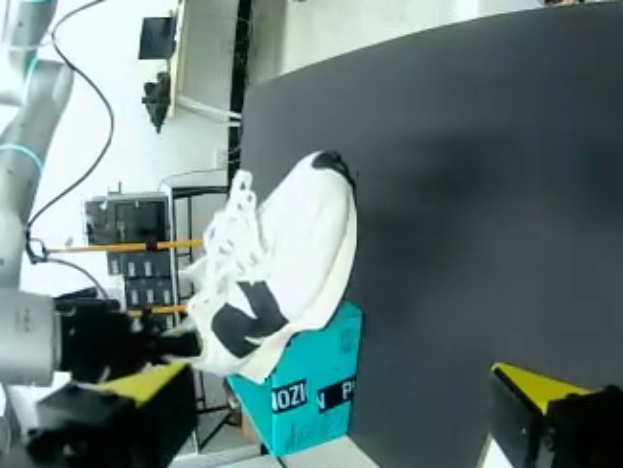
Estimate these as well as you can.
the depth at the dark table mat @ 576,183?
31.6 centimeters

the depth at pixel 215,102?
330.3 centimeters

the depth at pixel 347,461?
225.4 centimeters

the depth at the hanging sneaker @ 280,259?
33.3 centimeters

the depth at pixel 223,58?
323.5 centimeters

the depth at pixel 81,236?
294.2 centimeters

